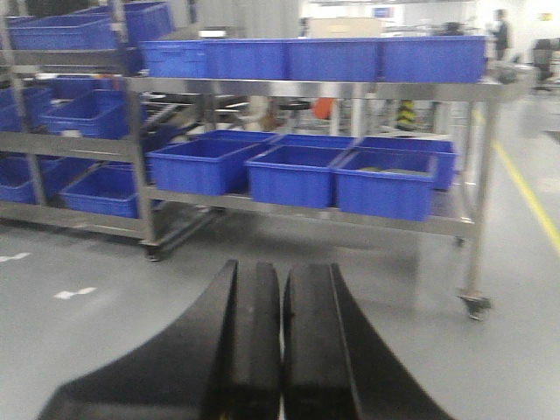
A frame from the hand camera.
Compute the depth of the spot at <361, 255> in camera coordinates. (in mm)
2167 mm
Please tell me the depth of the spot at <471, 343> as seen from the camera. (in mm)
1521 mm
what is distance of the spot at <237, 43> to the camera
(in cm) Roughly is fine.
169 cm
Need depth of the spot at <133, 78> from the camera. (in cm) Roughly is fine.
186 cm
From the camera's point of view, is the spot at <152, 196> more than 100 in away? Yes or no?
No
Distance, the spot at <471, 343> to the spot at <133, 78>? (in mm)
1666 mm
